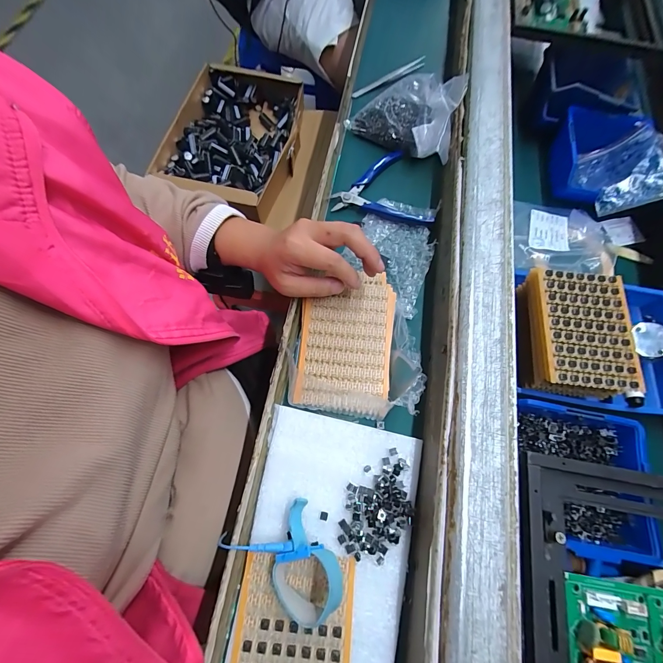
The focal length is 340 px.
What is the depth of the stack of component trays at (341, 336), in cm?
33.1
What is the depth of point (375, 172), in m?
0.395
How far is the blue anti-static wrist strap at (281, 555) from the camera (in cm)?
25.4
